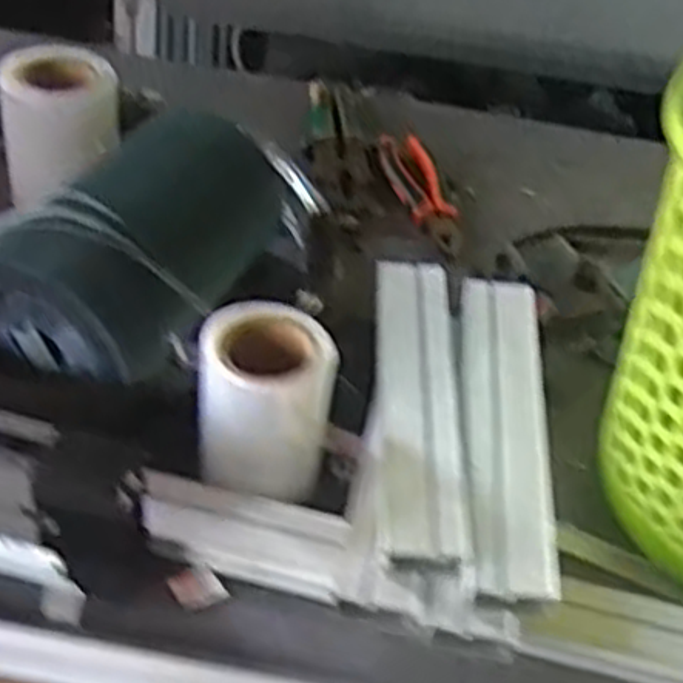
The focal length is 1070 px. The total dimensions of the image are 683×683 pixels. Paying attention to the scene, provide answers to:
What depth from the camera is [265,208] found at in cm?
76.7

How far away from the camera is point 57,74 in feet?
2.41

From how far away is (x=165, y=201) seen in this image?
69.1 cm

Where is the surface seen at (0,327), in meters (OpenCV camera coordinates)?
(-0.193, -0.007, 0.608)

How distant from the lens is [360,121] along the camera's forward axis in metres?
0.98

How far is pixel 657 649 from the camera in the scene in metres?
0.56

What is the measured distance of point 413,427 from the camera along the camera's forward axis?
24.32 inches

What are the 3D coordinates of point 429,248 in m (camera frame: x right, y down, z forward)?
(0.066, -0.067, 0.827)

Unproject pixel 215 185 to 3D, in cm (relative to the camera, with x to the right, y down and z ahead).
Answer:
(-8.2, -9.9, 71.3)

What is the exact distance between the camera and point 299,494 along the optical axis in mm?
620

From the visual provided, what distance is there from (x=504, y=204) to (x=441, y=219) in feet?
0.25

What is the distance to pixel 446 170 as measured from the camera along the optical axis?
94.8 cm

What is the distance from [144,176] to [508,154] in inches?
16.69

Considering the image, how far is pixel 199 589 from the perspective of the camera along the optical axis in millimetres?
557
